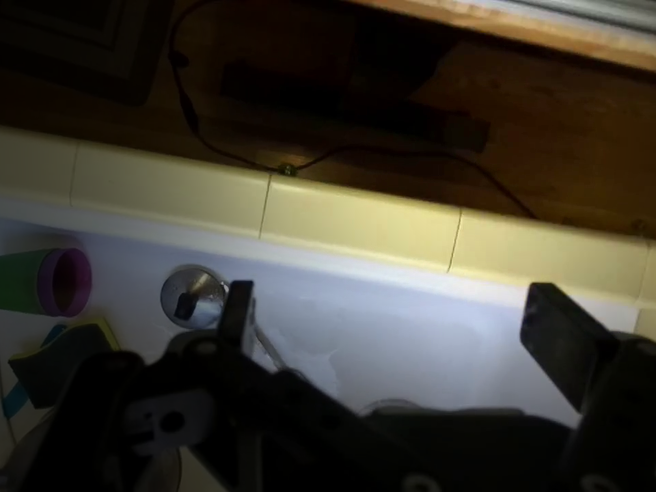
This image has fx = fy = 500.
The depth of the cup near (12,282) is 538 mm.
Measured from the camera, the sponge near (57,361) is 582 mm away.
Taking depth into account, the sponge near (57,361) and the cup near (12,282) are 111 mm apart.
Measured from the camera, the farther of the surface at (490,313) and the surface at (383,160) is the surface at (383,160).
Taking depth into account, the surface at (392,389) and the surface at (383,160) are 877 mm apart.
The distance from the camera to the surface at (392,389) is 614 mm.
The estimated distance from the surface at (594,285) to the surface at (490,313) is 186 mm.
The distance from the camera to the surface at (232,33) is 1343 mm.
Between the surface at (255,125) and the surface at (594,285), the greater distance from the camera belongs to the surface at (255,125).
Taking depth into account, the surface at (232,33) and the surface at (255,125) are 253 mm apart.
